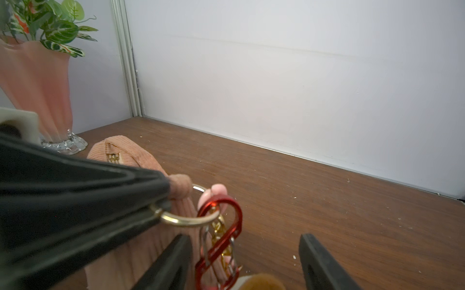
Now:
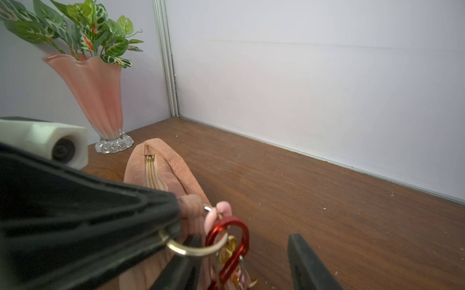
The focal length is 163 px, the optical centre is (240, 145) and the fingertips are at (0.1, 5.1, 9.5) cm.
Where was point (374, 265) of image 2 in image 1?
[338, 240]
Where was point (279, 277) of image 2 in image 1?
[259, 265]
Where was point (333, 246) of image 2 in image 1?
[304, 230]
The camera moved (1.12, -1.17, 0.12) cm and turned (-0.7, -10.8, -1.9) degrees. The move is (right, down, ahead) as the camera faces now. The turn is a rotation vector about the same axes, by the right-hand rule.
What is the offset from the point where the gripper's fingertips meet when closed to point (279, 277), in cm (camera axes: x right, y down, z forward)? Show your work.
In image 1: (259, 265)
Lens distortion: small
Without the rotation = (259, 265) rotated by (0.7, 10.8, 1.9) degrees = (287, 268)
Parallax in y = 268 - 277 = -9 px, too small to triangulate
Estimated depth ≈ 23.2 cm
Right of the camera ≈ 5.5 cm
Down from the camera ≈ 17.6 cm
Offset = (right, down, depth) - fingertips = (5.5, 17.6, 23.2) - (0.1, 5.1, 9.5) = (5.4, 12.5, 13.7) cm
Is that point where the fingertips would close? no
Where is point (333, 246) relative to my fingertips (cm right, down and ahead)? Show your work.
In image 1: (304, 230)
Lens distortion: small
Without the rotation = (304, 230) rotated by (0.7, 10.8, 1.9) degrees = (339, 238)
Parallax in y = 238 - 246 = -8 px, too small to triangulate
Estimated depth ≈ 26.5 cm
Right of the camera ≈ 15.1 cm
Down from the camera ≈ 15.4 cm
Offset = (right, down, depth) - fingertips = (15.1, 15.4, 26.5) - (0.1, 5.1, 9.5) = (15.0, 10.3, 17.0) cm
Is that point where the fingertips would close? no
